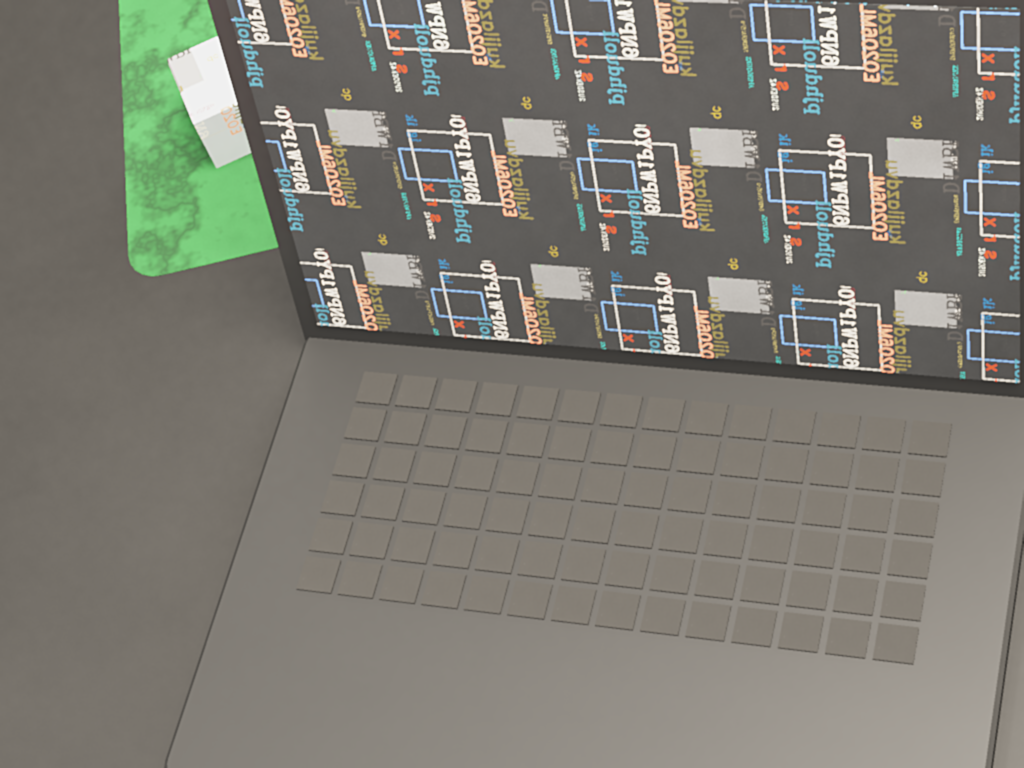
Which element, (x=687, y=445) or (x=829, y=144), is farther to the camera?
(x=687, y=445)

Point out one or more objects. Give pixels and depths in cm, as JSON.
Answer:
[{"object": "laptop", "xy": [630, 386], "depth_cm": 98.6}]

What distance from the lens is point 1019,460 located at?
92.5 cm

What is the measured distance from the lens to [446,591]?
3.112 ft

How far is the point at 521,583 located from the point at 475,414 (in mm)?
90

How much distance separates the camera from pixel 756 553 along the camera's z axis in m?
0.927

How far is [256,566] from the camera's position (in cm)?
97.7

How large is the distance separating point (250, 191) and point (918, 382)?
1.155 feet

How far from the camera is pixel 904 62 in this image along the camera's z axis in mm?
839

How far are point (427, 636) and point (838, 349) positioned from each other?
21.0cm

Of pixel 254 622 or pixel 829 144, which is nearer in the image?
pixel 829 144

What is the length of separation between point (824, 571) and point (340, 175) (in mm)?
263

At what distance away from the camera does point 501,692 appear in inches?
36.16

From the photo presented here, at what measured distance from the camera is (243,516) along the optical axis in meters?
1.007

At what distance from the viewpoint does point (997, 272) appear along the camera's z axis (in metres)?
0.897

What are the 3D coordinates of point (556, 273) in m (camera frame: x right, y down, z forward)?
(0.019, -0.047, 0.965)

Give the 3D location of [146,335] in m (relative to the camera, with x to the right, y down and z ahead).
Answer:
(-0.174, -0.023, 1.075)
